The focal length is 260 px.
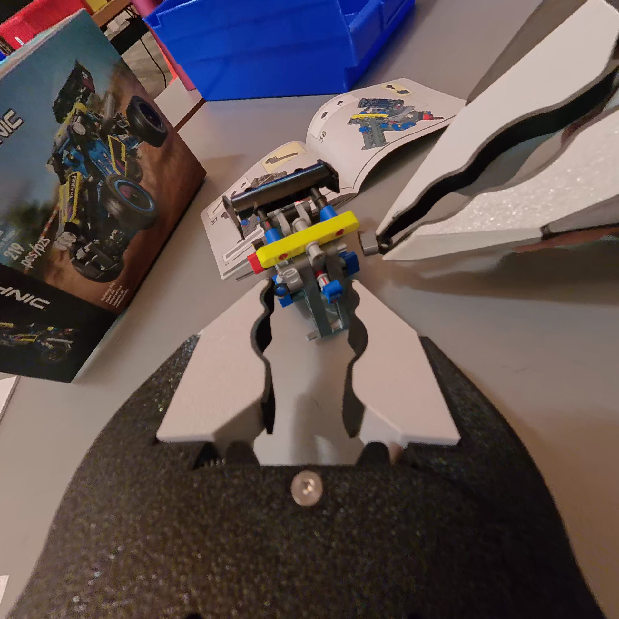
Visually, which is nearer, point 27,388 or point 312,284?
point 312,284

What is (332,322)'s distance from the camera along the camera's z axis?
166mm

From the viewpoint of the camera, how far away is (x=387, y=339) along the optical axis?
93 mm

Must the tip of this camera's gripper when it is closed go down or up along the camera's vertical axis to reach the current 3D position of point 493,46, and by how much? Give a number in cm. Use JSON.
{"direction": "up", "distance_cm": 23.8}

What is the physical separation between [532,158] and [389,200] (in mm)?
102

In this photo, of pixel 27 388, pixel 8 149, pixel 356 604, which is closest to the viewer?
pixel 356 604

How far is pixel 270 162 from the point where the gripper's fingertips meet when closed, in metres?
0.173

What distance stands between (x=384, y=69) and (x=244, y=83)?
0.600 ft

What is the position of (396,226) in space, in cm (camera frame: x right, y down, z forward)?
(4.4, -4.3, 13.3)

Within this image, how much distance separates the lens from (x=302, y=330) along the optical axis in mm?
179

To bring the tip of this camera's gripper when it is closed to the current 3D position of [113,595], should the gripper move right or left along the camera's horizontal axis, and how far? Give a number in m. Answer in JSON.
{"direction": "left", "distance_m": 0.029}

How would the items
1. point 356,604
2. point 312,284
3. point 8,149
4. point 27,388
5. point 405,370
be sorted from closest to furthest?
1. point 356,604
2. point 405,370
3. point 312,284
4. point 8,149
5. point 27,388

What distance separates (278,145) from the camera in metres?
0.292

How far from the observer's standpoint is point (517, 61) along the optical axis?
0.096 meters

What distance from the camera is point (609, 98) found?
9.9 cm

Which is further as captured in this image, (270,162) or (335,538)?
(270,162)

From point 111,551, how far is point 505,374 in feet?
0.521

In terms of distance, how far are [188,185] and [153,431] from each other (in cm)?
29.5

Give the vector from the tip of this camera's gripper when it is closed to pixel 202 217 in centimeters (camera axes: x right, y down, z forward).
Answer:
(-11.3, -8.4, 12.3)

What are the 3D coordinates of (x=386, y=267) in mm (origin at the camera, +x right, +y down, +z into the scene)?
(54, -29, 180)

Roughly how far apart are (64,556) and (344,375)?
129 millimetres

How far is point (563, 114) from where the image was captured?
0.302 ft

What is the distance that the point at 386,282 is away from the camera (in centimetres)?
17.6

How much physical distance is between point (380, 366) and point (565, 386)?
10.7 centimetres

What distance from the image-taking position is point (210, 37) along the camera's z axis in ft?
1.018

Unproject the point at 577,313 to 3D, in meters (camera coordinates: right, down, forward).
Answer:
(0.137, 0.002, 0.133)

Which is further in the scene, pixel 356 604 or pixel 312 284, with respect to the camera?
pixel 312 284
